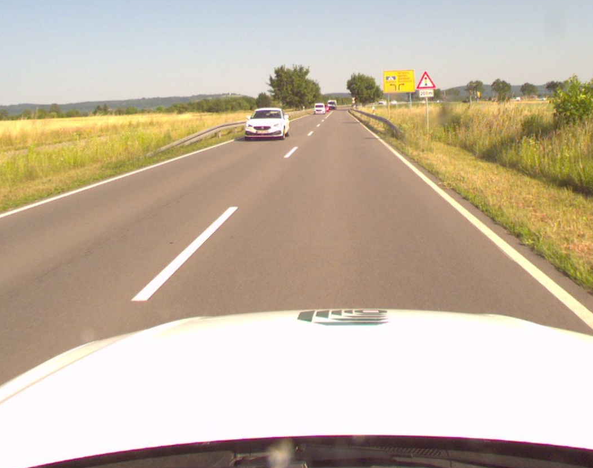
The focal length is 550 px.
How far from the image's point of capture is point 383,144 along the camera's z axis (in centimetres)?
2022

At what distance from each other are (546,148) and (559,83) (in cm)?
187

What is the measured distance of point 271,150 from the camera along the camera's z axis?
19225mm

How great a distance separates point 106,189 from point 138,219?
339 centimetres

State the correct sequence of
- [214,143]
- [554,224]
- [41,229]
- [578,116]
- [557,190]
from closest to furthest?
[554,224] → [41,229] → [557,190] → [578,116] → [214,143]

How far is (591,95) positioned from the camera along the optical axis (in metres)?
12.2

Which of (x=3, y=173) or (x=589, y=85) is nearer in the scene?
(x=589, y=85)

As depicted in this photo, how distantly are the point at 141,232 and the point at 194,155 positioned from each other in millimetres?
11333

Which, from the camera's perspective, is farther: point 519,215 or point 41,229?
point 41,229

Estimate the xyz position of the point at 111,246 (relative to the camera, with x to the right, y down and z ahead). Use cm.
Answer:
(-205, 10, 651)

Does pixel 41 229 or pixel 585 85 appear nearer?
pixel 41 229

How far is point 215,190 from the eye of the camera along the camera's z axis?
34.0 feet

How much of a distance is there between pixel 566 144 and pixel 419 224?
6402mm

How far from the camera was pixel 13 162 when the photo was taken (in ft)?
49.4

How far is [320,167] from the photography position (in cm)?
1345

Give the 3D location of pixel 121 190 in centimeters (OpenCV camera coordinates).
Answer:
(-329, -86, 1076)

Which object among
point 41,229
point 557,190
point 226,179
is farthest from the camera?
point 226,179

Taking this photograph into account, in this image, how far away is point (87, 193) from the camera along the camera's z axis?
1068 cm

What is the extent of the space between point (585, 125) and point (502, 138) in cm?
373

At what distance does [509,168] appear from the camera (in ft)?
41.2

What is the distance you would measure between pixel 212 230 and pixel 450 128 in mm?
18560

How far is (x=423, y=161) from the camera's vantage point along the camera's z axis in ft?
45.2

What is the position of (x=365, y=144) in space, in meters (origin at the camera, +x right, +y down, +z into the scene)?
(2.62, -3.28, 20.42)
